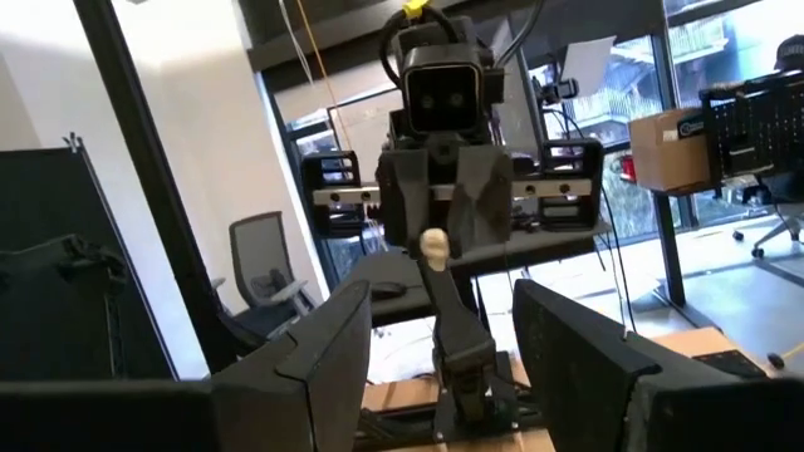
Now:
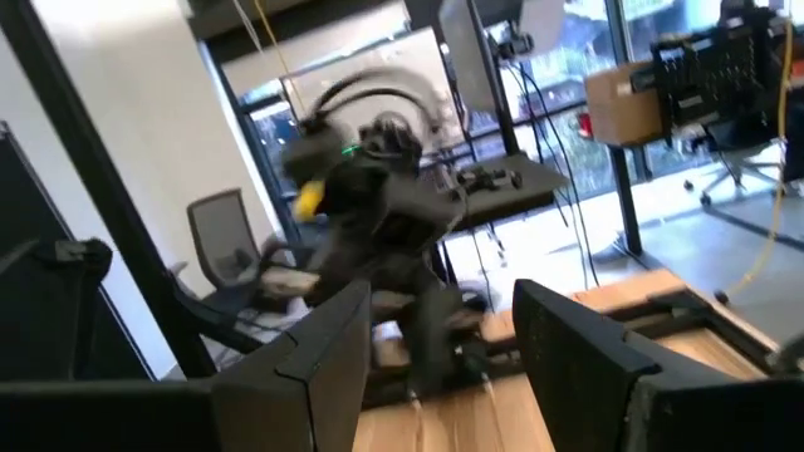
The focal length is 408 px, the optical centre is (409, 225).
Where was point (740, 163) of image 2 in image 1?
[798, 217]
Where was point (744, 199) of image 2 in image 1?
[801, 254]
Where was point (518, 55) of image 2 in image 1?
[562, 99]
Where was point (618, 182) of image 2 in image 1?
[661, 227]
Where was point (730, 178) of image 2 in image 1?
[786, 232]
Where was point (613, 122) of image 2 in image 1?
[658, 168]
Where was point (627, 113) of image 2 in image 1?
[673, 159]
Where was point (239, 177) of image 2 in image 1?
[280, 201]
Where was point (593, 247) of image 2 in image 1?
[632, 294]
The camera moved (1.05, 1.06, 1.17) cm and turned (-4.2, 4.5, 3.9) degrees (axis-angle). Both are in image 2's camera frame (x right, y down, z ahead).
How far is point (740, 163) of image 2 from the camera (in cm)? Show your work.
In image 1: (798, 217)
Lens distortion: small
With the camera's turn undone = (798, 217) rotated by (4.2, -4.5, -3.9) degrees = (741, 165)
Shift in y = 165 - 163 = 2 px, too small to triangulate
Estimated depth ≈ 292.8 cm
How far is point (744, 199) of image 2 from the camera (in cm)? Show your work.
In image 1: (801, 254)
Lens distortion: small
With the camera's turn undone = (801, 254) rotated by (4.2, -4.5, -3.9) degrees = (744, 199)
Shift in x = 744 - 744 = 0 px, too small to triangulate
Estimated depth ≈ 271.9 cm
